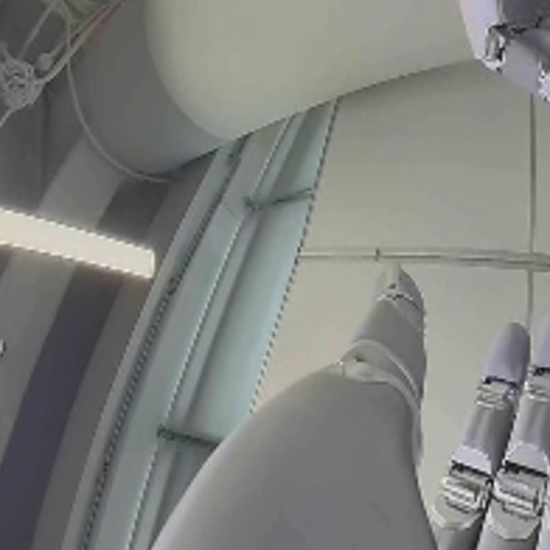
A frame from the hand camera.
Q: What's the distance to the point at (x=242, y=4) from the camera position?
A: 1.38 metres
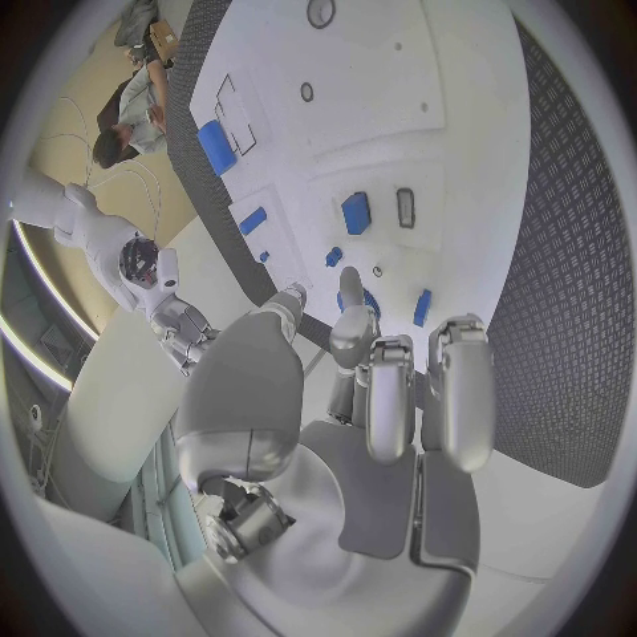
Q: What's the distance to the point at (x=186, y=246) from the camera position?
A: 1.08 metres
